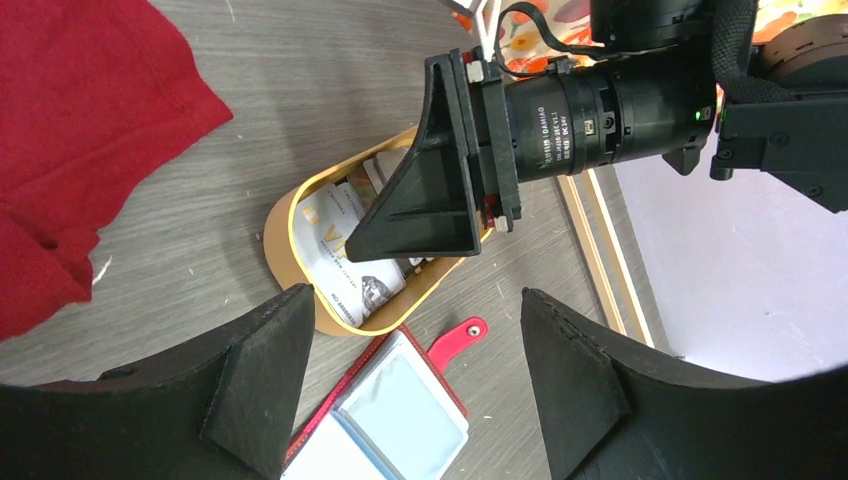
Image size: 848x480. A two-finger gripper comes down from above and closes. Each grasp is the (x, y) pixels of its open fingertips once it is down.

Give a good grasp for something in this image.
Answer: [[443, 315], [469, 355]]

